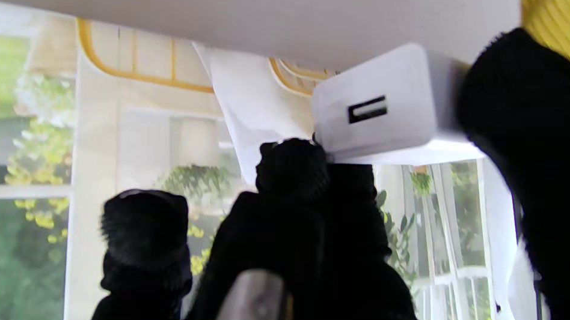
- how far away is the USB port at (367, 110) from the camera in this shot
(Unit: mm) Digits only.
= 90
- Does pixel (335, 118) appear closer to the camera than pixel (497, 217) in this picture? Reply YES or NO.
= YES
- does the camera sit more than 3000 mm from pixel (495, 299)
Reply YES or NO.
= NO
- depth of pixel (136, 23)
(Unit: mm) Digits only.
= 385
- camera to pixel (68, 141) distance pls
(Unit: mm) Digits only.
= 360
